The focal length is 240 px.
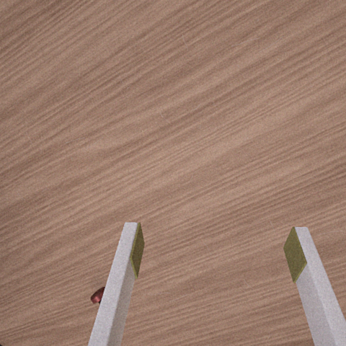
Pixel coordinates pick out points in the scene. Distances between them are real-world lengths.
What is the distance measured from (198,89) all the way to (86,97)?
0.300 feet

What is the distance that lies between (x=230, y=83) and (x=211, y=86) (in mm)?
14

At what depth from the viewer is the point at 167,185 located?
20.2cm

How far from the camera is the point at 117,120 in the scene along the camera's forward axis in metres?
0.201

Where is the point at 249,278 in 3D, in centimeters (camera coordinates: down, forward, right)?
(9.0, 20.0, 6.5)

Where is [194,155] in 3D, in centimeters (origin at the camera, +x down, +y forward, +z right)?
(-1.4, 19.1, 1.7)

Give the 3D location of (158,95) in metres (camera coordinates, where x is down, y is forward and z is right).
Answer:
(-0.060, 0.189, -0.010)

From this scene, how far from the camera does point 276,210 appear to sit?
0.184 metres

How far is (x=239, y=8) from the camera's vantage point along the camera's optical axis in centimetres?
16.4

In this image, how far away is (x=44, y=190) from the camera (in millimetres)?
232

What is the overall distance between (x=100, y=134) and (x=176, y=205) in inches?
3.42

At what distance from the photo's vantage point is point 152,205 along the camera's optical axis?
209mm

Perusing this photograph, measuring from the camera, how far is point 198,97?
182 mm

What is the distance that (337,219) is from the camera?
0.174 m

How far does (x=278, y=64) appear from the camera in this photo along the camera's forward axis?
16.4cm

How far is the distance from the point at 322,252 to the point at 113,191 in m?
0.179
